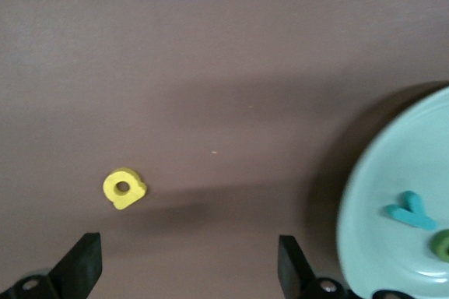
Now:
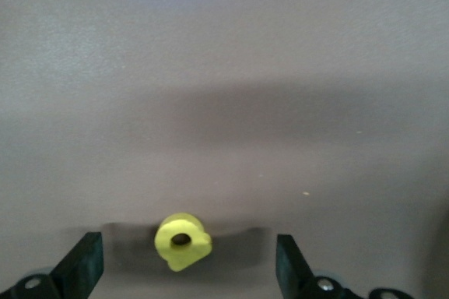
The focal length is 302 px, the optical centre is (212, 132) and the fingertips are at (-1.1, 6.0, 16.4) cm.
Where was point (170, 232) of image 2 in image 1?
[114, 180]
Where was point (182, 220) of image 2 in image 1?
[122, 172]
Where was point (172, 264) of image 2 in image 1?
[116, 204]
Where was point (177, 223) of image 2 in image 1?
[119, 174]
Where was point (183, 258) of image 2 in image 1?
[124, 200]
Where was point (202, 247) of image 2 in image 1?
[138, 191]
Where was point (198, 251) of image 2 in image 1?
[135, 195]
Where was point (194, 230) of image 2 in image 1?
[132, 179]
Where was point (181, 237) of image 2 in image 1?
[123, 184]
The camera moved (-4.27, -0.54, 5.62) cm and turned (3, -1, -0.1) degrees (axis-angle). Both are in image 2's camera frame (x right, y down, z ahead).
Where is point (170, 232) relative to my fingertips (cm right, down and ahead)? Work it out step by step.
Same point in image 1: (114, 180)
Lens distortion: small
Without the rotation = (114, 180) rotated by (-3, 1, 0.1) degrees = (119, 196)
Parallax in x = 119 - 170 = -51 px
Pixels from centre = 119 - 212 = -93 px
Depth = (focal length × move right - pixels from centre × move ahead) / parallax = (302 × (-4.27) - (-93) × 5.62) / (-51) = (-1289.54 - (-522.66)) / (-51) = -766.88 / (-51) = 15.0 cm
Right of the camera = (x - centre x) × depth / focal length = (170 - 212) × 15.0 / 302 = -2.1 cm
Down from the camera = (y - centre y) × depth / focal length = (232 - 132) × 15.0 / 302 = 5.0 cm
Offset = (right, down, depth) - fingertips = (-2.1, 5.0, 15.0) - (-1.1, 6.0, 16.4) = (-1.0, -1.0, -1.4) cm
Between the fingers? maybe
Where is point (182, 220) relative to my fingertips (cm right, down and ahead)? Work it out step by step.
Same point in image 1: (122, 172)
Lens distortion: small
Without the rotation = (122, 172) rotated by (-3, 1, 0.1) degrees = (127, 188)
Parallax in x = 127 - 182 = -55 px
Pixels from centre = 127 - 212 = -85 px
Depth = (focal length × move right - pixels from centre × move ahead) / parallax = (302 × (-4.27) - (-85) × 5.62) / (-55) = (-1289.54 - (-477.7)) / (-55) = -811.84 / (-55) = 14.8 cm
Right of the camera = (x - centre x) × depth / focal length = (182 - 212) × 14.8 / 302 = -1.5 cm
Down from the camera = (y - centre y) × depth / focal length = (220 - 132) × 14.8 / 302 = 4.3 cm
Offset = (right, down, depth) - fingertips = (-1.5, 4.3, 14.8) - (-1.1, 6.0, 16.4) = (-0.4, -1.7, -1.6) cm
Between the fingers? maybe
